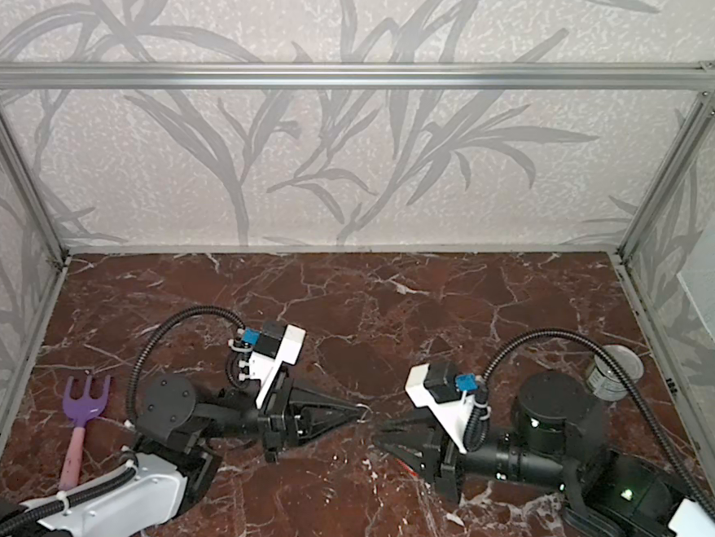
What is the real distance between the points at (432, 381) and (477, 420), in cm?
5.8
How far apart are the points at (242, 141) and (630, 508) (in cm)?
84.2
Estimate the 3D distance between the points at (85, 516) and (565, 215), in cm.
107.5
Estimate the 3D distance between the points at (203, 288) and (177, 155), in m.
0.258
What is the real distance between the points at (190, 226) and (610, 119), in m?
0.819
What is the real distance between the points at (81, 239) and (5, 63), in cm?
39.4
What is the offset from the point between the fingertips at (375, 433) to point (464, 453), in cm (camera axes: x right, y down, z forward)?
8.0, 0.3, -7.6
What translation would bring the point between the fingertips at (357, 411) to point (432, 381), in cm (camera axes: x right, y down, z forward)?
6.4, -4.6, -9.6
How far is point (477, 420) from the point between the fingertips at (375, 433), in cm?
13.4
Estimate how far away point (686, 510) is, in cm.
50.6
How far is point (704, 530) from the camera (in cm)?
49.2
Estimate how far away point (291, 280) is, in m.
1.192
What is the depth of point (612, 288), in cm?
118.1
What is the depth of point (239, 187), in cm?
116.9
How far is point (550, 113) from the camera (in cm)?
105.3
